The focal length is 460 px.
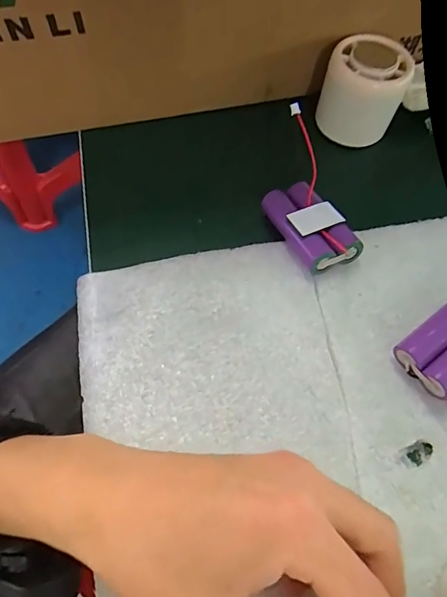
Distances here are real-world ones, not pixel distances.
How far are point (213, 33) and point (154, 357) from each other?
21.5 cm

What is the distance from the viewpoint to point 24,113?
31.6 centimetres

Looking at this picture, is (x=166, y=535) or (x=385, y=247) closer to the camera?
(x=166, y=535)

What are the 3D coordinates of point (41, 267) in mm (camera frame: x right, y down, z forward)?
(-431, -73, 1085)

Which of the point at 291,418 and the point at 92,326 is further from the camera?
the point at 92,326

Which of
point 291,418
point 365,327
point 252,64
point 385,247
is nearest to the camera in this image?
point 291,418

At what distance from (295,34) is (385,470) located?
28.2cm

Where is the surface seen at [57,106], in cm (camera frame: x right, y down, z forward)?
(-11.5, -13.3, 31.8)

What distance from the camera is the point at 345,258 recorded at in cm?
27.3

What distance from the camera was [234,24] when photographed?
0.984ft

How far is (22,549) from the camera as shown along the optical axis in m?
0.198

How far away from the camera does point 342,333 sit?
0.262 meters

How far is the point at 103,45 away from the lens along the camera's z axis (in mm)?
287

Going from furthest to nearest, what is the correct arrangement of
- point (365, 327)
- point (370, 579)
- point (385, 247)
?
point (385, 247) > point (365, 327) > point (370, 579)

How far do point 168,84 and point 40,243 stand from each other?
36.32 inches

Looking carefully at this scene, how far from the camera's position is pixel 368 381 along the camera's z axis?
24.9cm

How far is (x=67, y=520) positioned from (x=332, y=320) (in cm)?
17.0

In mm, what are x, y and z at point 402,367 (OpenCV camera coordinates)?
(99, 38, 253)

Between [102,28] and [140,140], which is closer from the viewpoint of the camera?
[102,28]

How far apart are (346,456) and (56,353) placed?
1.133 ft

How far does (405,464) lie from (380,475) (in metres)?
0.016

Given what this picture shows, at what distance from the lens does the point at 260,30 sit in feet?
1.011

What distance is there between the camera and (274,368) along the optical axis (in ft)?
0.826
